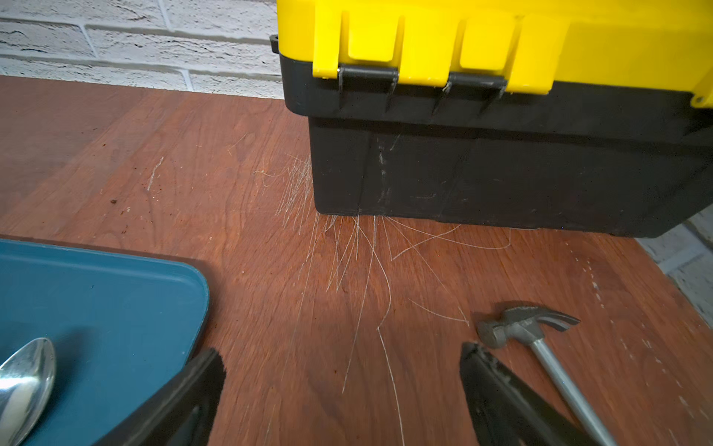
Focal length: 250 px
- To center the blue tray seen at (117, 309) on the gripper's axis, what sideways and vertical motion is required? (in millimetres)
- 154 millimeters left / 38 millimeters down
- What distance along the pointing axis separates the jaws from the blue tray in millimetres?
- 62 millimeters
